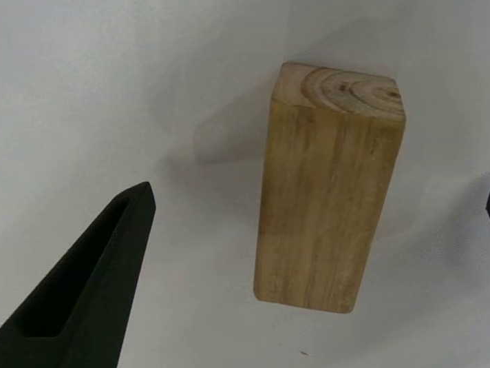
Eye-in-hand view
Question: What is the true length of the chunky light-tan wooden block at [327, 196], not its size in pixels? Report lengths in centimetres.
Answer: close to 6.4 cm

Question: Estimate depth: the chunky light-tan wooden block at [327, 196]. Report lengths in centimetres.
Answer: Around 10.4 cm.

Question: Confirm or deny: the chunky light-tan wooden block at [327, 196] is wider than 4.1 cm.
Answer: no

